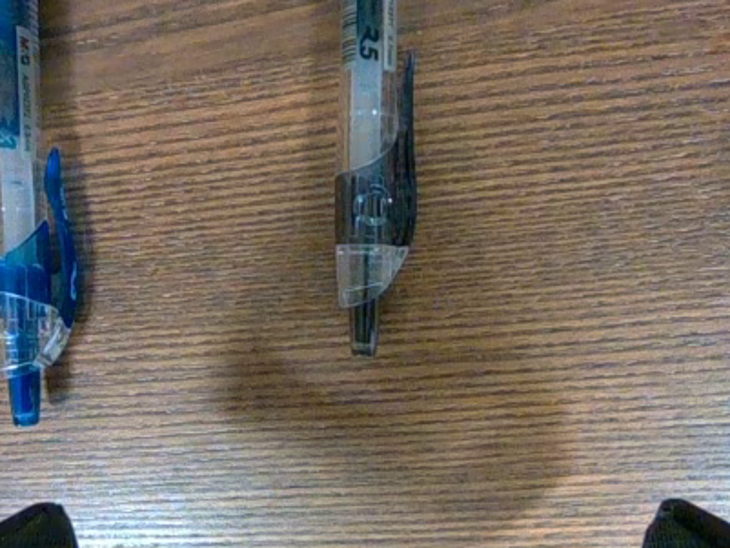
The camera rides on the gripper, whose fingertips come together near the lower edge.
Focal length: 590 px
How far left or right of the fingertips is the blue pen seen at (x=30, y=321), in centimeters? From here, 6.6 cm left.
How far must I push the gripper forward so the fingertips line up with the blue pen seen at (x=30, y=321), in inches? About 1.3 in along the axis.
